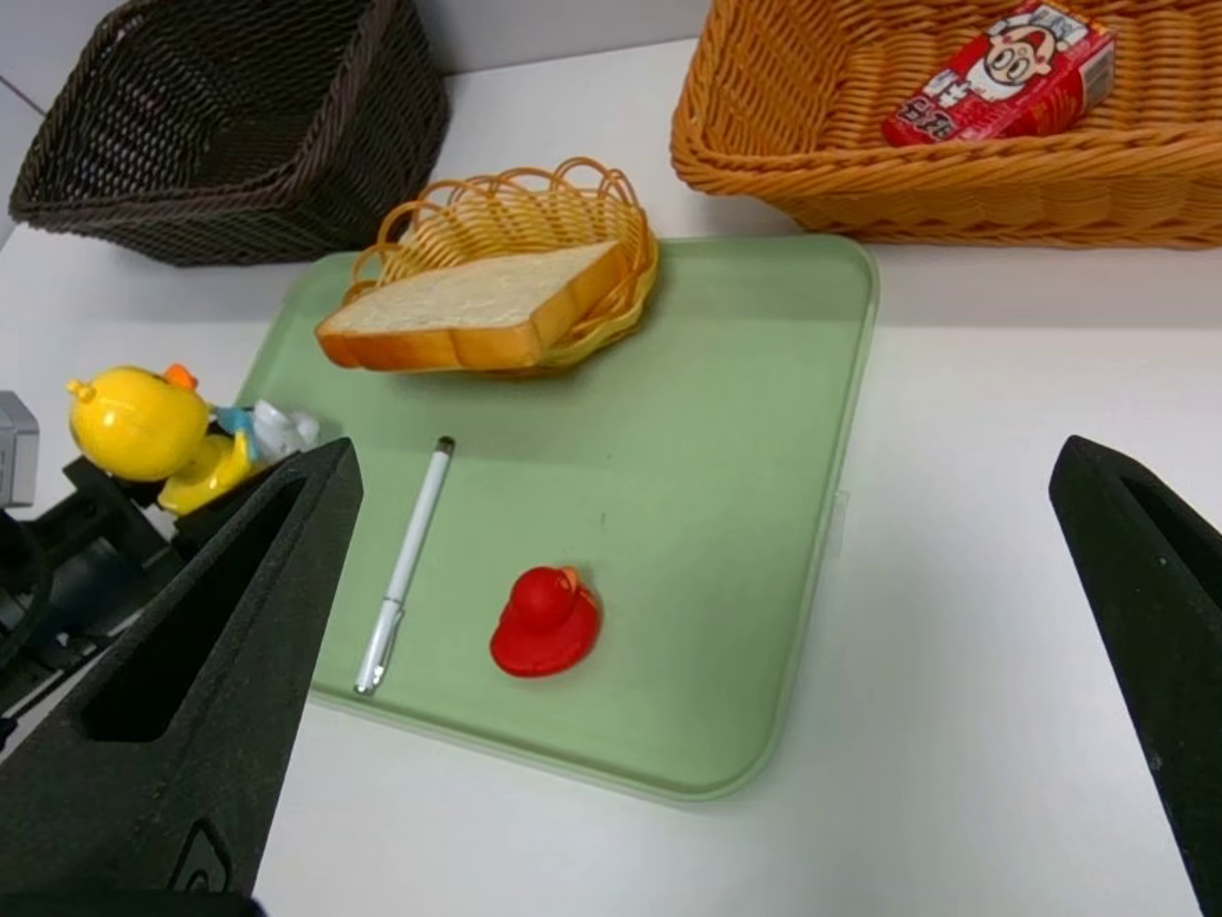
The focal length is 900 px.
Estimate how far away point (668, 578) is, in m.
0.396
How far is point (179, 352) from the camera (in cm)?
62.5
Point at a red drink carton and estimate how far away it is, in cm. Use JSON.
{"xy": [1028, 78], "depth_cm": 37.8}
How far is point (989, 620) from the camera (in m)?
0.336
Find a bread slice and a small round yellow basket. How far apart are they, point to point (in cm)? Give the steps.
Bread slice: at (479, 314), depth ≈ 39.4 cm
Small round yellow basket: at (528, 210), depth ≈ 47.6 cm
Gap across the image ≈ 7.4 cm
Depth gap = 47.6 − 39.4 = 8.2 cm
Distance = √(gap across the image² + depth gap²) = √(7.4² + 8.2²) = 11.0 cm
